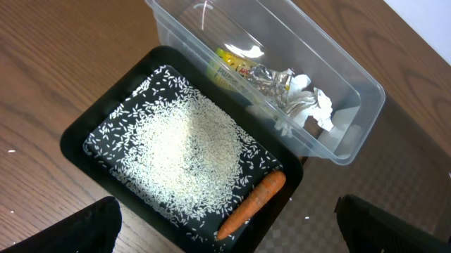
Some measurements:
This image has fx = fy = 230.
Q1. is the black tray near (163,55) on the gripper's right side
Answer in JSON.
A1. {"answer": false}

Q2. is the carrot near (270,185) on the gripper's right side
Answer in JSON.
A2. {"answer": true}

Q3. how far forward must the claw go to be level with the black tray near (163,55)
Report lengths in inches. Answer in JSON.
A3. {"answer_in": 10.3}

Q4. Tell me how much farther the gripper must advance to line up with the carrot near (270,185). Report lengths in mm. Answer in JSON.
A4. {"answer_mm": 181}

